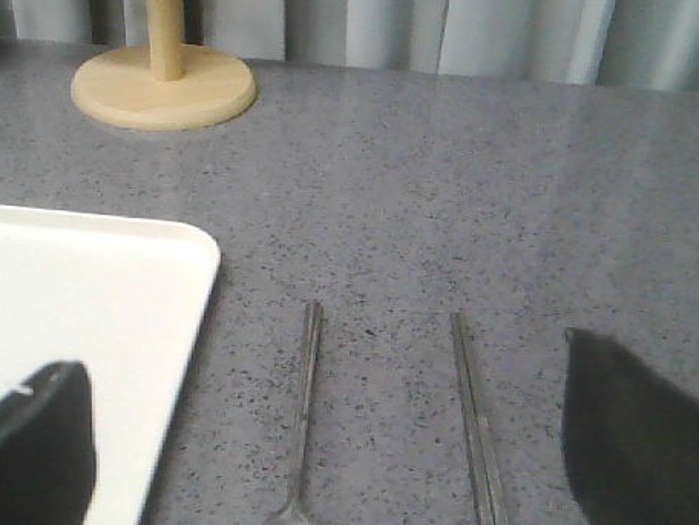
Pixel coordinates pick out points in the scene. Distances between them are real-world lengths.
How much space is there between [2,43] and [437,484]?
568 mm

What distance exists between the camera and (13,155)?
1.701ft

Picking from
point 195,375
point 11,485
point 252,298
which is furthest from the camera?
point 252,298

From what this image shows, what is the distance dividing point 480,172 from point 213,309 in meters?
0.239

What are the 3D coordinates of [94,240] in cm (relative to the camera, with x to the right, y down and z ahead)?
(-15.3, -1.3, 44.7)

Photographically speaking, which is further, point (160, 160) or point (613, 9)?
point (613, 9)

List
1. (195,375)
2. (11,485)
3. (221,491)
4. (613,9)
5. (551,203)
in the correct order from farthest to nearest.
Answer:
(613,9)
(551,203)
(195,375)
(221,491)
(11,485)

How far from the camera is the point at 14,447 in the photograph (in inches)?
3.53

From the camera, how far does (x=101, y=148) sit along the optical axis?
538 mm

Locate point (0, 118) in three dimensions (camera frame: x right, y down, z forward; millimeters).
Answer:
(-264, -108, 559)

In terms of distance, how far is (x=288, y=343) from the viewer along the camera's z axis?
1.305 feet

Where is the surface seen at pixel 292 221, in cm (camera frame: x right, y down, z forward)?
(-3.7, -2.6, 48.5)

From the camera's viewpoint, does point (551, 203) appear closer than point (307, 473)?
No

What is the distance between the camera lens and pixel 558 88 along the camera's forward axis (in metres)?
0.687

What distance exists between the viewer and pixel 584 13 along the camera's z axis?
0.660 meters

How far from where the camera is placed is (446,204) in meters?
0.516

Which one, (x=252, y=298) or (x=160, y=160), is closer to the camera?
(x=252, y=298)

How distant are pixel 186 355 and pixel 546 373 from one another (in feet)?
0.597

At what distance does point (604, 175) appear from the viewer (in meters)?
0.564

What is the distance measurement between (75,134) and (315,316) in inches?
10.32

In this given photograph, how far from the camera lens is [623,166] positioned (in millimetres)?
577

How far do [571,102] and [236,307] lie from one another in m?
0.394

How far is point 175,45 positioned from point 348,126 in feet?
0.512
